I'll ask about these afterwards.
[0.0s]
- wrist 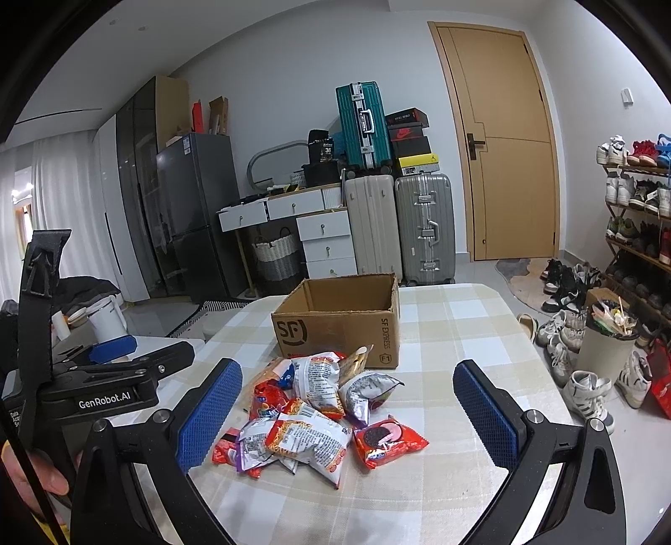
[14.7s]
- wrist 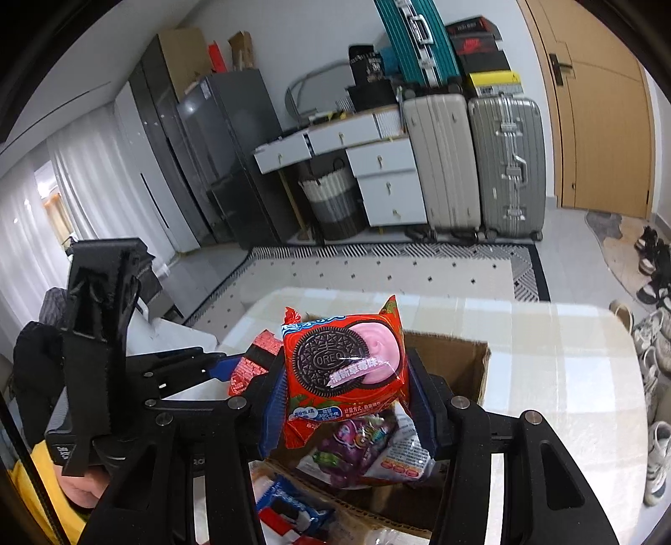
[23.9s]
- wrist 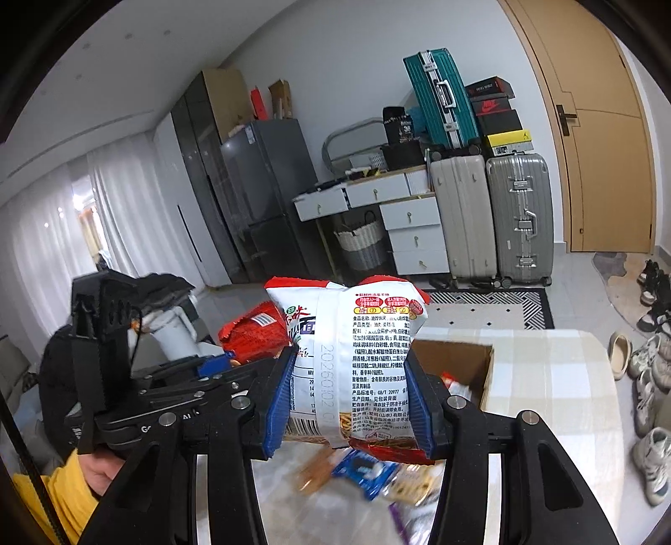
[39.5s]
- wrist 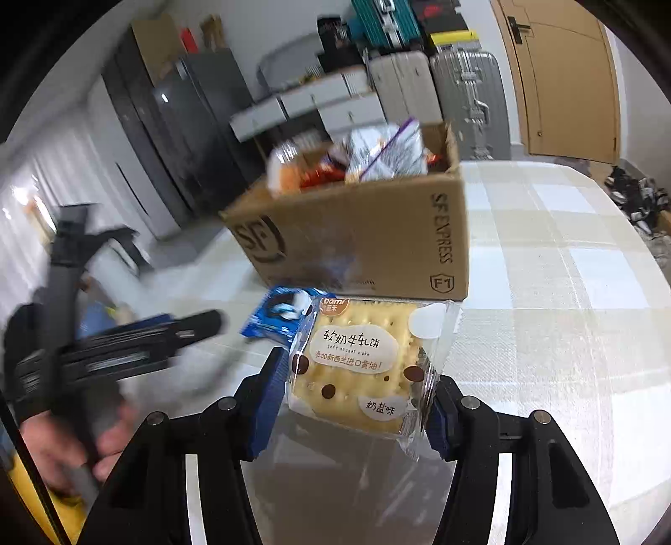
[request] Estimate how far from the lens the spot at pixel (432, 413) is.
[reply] about 0.08m
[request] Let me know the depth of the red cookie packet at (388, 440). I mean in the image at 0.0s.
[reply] about 0.30m
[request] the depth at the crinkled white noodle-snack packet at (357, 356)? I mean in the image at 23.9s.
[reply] about 0.11m
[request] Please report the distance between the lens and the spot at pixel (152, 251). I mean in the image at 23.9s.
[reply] about 3.03m
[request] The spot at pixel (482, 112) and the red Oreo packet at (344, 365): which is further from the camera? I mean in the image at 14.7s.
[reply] the spot at pixel (482, 112)
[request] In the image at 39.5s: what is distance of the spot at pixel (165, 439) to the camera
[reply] about 0.05m
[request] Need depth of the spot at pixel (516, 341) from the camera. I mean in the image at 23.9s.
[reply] about 0.47m
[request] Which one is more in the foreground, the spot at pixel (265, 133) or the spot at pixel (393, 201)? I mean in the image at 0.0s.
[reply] the spot at pixel (393, 201)
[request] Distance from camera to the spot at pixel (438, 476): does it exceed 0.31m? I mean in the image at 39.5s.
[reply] no
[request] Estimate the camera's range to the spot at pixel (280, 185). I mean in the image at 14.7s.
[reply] about 2.14m
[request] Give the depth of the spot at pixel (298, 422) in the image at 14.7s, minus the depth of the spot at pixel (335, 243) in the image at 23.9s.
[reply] -2.26m
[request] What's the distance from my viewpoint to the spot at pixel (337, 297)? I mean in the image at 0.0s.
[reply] about 0.60m
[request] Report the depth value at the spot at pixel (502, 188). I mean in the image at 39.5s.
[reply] about 0.32m
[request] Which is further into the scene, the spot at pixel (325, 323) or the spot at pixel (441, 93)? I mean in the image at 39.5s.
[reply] the spot at pixel (441, 93)
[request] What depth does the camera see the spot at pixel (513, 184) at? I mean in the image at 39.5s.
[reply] about 0.32m
